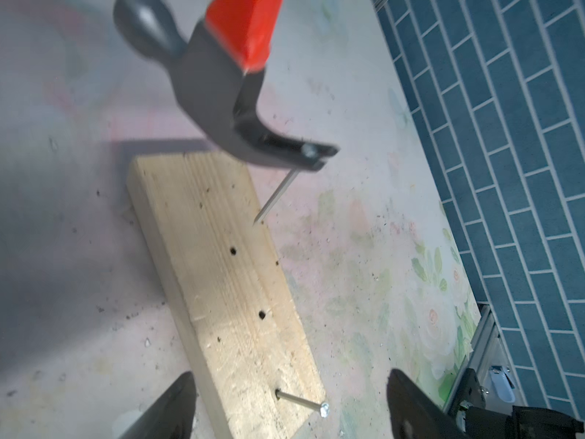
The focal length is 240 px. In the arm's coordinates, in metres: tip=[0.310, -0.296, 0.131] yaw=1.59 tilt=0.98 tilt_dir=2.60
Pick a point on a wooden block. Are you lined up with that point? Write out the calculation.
Wooden block: pixel (193, 192)
Going straight down, the gripper lands at: (213, 354)
Error right in the picture ≈ -0.025 m
Error up in the picture ≈ 0.096 m
Picture right, in the arm's axes = (cos(yaw), sin(yaw)) = (cos(1.59), sin(1.59)) = (-0.019, 1.000)
Picture up, in the arm's axes = (-sin(yaw), cos(yaw)) = (-1.000, -0.019)
Move = error right × picture right + error up × picture up = -0.025 × (-0.019, 1.000) + 0.096 × (-1.000, -0.019) = (-0.096, -0.027) m
Goal = tip + move = (0.310, -0.296) + (-0.096, -0.027) = (0.214, -0.323) m
Distance to move = √((-0.096)² + (-0.027)²) = 0.100 m
Lined up (within 0.02 m)? 0.100 ≥ 0.02, so no
